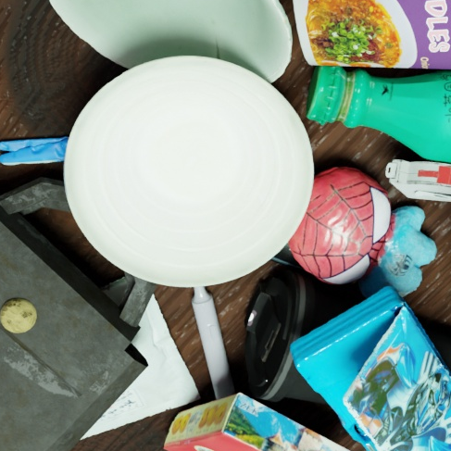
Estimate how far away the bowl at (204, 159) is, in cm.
63.1
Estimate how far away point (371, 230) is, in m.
0.64
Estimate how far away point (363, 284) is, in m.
0.69
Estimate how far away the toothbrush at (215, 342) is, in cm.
73.4
